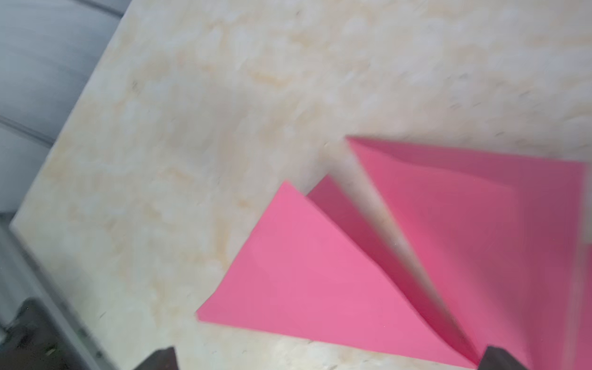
Say whether the point at (148, 43) is located less than 45 inches from the camera that shot this. -> yes
Give me the depth of the point at (176, 64). (in inches) Number only. -> 16.8
How far away does the point at (505, 113) sit from the point where this was shot? (in inches) Number only. -> 8.9
Is the point at (548, 270) set back farther from the camera than the point at (63, 96)? -> no
For this image, is the camera closer to the point at (53, 83) or not, when compared with the point at (437, 286)? -> no
Roughly how far is the point at (63, 96) from the point at (505, 113) in the actual scene? (in inches) Number only. -> 24.5
